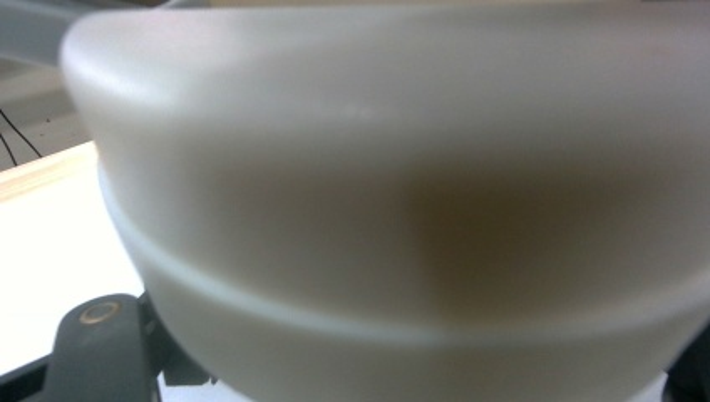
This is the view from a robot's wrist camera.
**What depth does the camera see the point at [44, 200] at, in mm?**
215 mm

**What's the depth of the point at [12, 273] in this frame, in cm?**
17.0 cm

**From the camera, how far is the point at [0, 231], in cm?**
19.3 cm

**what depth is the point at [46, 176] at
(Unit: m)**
0.275 m

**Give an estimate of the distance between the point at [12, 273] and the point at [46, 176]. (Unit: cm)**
13.9 cm

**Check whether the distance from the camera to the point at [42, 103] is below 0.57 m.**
no

